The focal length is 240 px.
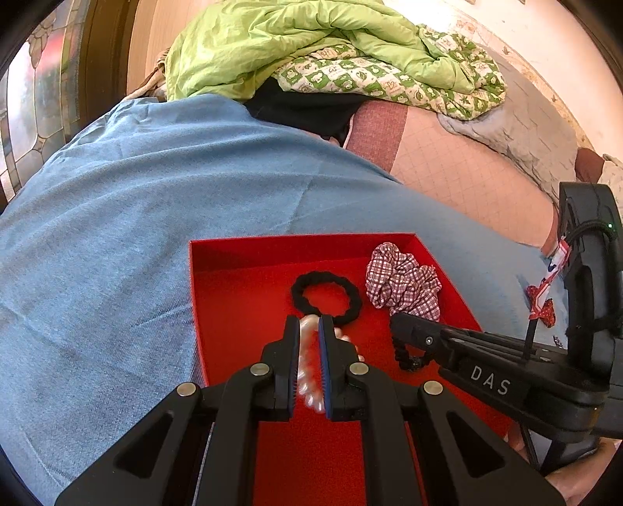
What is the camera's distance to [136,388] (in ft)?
0.347

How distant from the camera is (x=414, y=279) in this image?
0.214 metres

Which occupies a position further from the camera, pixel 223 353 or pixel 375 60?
pixel 375 60

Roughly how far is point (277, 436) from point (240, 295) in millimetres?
107

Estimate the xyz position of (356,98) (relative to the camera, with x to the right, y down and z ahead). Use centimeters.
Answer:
(10.3, -35.4, 43.1)

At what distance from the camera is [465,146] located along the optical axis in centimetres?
43.1

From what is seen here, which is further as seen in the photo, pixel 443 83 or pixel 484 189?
pixel 484 189

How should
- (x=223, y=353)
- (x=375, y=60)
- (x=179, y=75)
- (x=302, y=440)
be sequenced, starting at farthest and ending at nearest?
(x=375, y=60) → (x=179, y=75) → (x=223, y=353) → (x=302, y=440)

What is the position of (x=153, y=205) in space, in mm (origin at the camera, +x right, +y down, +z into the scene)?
(-158, -56, 201)

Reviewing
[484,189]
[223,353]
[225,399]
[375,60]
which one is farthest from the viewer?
[484,189]

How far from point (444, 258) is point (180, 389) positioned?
1.142 ft

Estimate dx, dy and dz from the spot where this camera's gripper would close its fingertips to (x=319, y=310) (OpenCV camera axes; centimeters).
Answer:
(0.8, 0.6, 6.1)

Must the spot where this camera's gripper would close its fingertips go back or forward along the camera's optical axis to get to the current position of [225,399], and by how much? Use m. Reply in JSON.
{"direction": "back", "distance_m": 0.068}

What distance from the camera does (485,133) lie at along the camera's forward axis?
0.392 m

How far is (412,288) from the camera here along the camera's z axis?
7.63 inches

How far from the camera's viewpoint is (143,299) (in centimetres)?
14.8

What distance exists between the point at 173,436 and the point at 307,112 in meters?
0.561

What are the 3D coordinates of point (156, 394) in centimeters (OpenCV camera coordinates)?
(-9.6, 8.4, 10.9)

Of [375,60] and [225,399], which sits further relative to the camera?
[375,60]

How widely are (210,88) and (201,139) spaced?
0.606 ft

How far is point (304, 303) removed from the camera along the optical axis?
18.2cm

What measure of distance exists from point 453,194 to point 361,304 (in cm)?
46.2

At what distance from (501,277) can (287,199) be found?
0.395m

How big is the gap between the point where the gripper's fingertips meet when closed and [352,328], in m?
0.071

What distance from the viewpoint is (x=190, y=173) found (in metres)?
0.249

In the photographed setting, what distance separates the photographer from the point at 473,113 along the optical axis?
0.383 m

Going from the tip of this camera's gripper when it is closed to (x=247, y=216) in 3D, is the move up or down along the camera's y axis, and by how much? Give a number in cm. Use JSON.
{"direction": "up", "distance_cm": 8.1}
